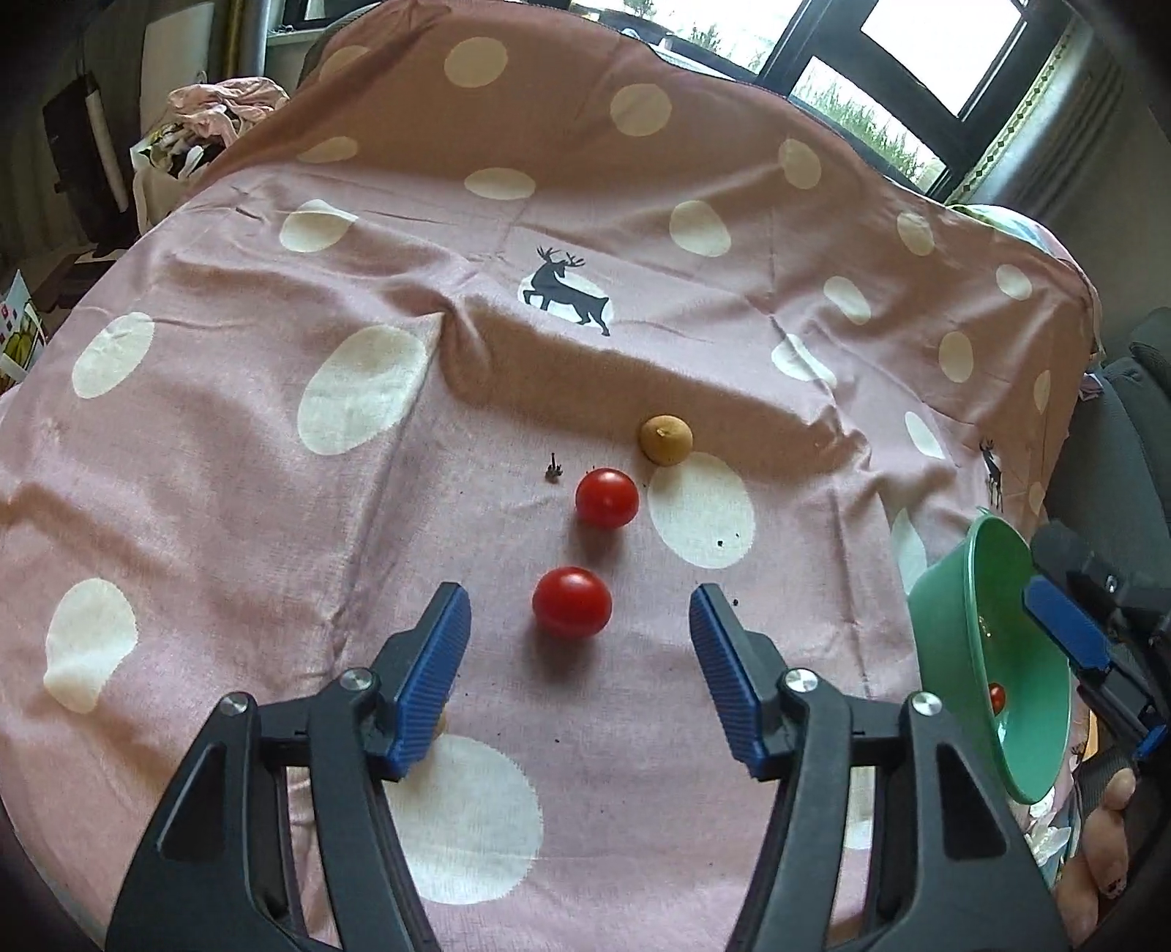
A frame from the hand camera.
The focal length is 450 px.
**Question:** The green bowl @ (951, 586) would end up on which side, left or right, if the picture were turned through 360°?
**Answer:** Right

**Question:** If you scatter-plot the objects' pixel coordinates on matplotlib's default y-up axes without inverting them, which of the red cherry tomato @ (571, 602) or the small tan fruit @ (665, 439) is plotted higher?
**Answer:** The red cherry tomato

